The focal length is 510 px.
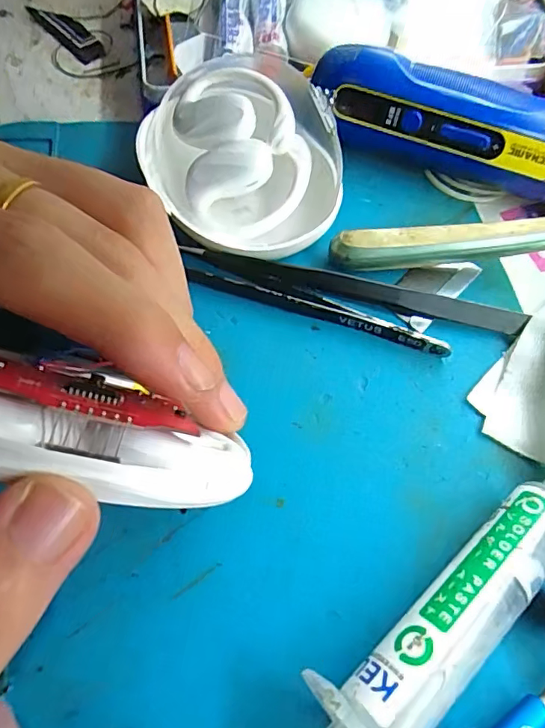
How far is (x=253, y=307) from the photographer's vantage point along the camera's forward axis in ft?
0.575

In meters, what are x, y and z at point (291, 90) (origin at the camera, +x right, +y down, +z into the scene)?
(0.007, -0.103, 0.190)

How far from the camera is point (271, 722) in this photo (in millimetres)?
119

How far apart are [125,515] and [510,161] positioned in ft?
0.573

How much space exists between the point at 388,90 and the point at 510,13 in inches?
4.10

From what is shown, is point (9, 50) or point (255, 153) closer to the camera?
point (255, 153)

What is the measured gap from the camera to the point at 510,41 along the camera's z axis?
0.235 meters

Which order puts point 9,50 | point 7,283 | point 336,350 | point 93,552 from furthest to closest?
point 9,50 > point 336,350 > point 93,552 > point 7,283

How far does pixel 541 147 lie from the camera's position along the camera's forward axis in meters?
0.175

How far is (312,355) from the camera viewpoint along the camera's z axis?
16.8cm

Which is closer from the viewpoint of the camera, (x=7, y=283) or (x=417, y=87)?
(x=7, y=283)

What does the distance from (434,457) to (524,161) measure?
0.111 metres

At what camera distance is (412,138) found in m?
0.189

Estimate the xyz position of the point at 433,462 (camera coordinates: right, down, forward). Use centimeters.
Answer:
(4.8, 2.9, 15.2)

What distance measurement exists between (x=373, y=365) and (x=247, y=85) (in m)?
0.120

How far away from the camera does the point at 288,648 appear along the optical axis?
0.127 m

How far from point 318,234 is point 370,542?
0.333 feet

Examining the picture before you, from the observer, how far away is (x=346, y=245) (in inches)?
6.90

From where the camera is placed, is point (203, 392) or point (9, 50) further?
point (9, 50)

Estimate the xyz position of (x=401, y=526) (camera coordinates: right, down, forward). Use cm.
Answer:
(3.6, 4.5, 14.3)

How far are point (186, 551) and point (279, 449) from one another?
0.127ft

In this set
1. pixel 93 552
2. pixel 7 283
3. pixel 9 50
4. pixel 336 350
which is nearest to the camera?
pixel 7 283

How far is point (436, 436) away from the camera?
0.156 metres
